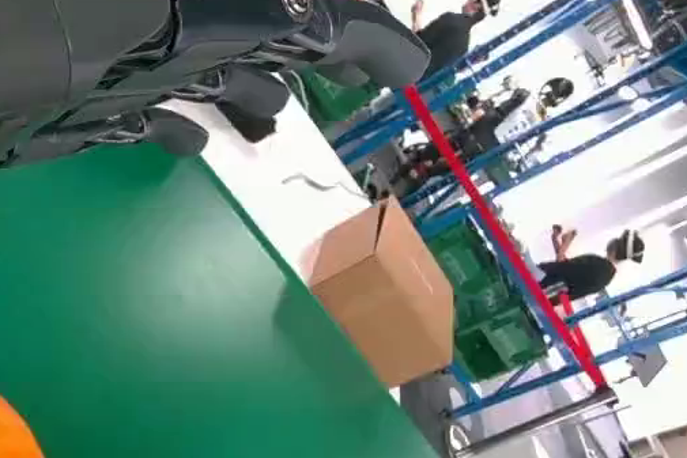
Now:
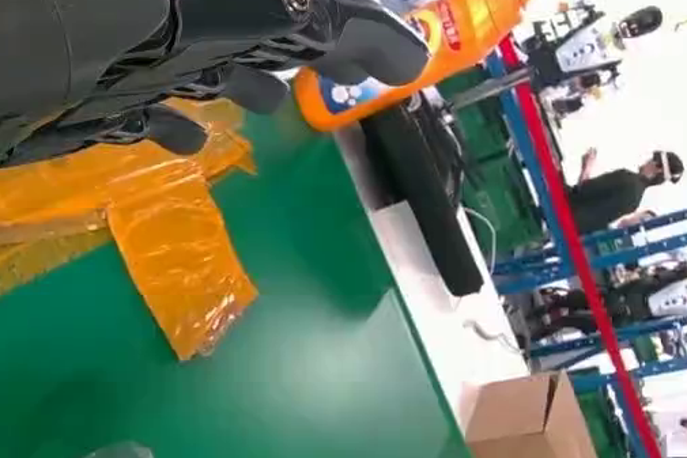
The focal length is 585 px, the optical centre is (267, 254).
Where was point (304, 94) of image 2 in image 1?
out of view
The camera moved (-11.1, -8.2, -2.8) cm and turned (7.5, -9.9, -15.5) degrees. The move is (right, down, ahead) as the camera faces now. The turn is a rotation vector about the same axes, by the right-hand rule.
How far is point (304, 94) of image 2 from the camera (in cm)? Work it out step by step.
Match in image 1: out of view, so can't triangulate
Depth ~ 70.2 cm
